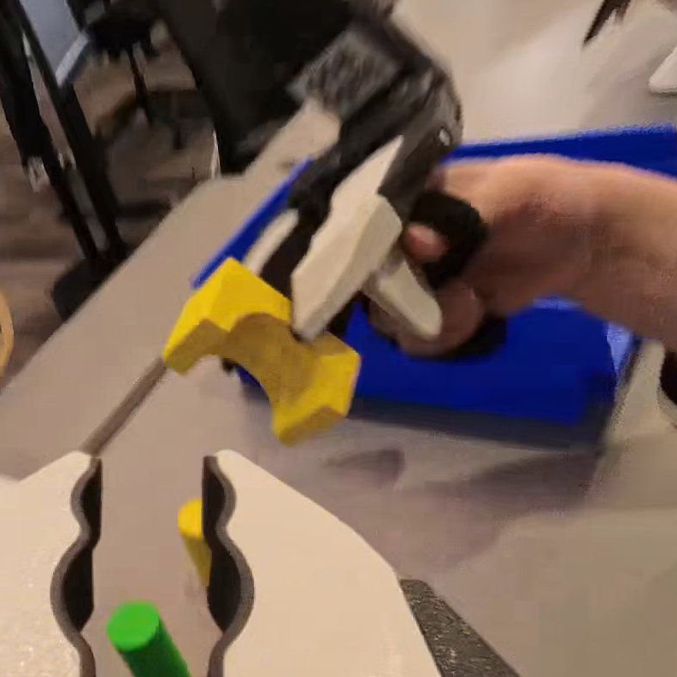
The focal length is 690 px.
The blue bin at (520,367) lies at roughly 0.49 metres from the camera.
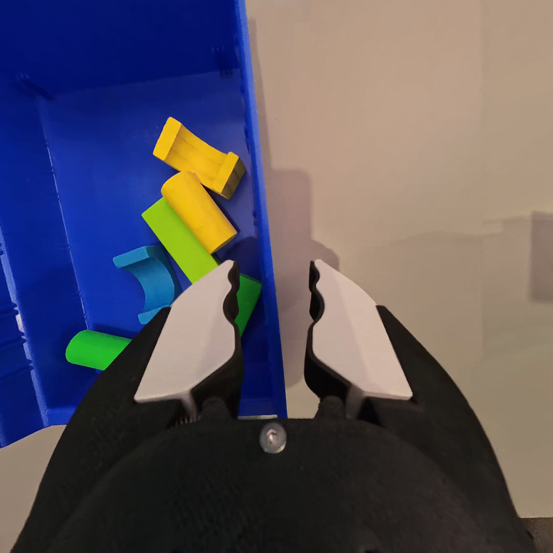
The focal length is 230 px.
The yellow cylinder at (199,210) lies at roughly 0.17 metres from the camera.
